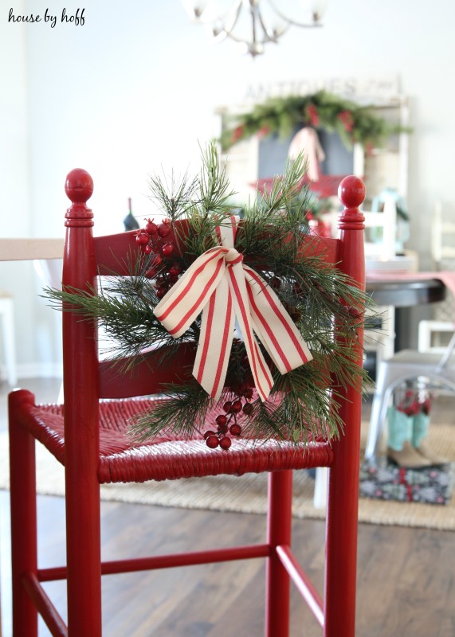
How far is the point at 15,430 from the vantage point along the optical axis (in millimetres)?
1217

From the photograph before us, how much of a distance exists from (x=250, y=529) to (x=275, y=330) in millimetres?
1423

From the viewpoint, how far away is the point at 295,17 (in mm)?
4348

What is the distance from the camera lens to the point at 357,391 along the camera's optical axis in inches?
37.0

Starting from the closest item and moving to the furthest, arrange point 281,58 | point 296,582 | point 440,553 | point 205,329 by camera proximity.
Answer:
point 205,329
point 296,582
point 440,553
point 281,58

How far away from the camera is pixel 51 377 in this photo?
462 cm

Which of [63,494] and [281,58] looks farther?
[281,58]

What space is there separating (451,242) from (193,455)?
141 inches

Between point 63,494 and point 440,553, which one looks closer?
point 440,553

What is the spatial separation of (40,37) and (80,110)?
1.58ft

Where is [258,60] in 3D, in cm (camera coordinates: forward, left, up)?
(442, -18, 146)

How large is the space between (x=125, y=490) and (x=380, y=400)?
2.83ft

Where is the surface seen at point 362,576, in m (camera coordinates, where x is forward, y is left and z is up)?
(1.86, -0.32, -0.61)

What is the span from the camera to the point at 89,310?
2.68 feet

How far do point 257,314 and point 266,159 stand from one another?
11.8 ft

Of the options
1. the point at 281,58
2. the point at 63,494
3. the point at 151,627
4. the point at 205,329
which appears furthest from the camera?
the point at 281,58

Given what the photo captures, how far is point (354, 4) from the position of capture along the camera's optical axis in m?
4.24

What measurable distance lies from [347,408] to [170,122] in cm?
382

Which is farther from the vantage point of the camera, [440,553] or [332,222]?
[332,222]

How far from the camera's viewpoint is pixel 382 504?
2359mm

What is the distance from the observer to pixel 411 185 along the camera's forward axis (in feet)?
14.0

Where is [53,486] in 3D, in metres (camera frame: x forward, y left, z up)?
(2.49, 0.55, -0.53)

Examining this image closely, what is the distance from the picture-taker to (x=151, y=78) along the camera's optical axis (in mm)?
4543
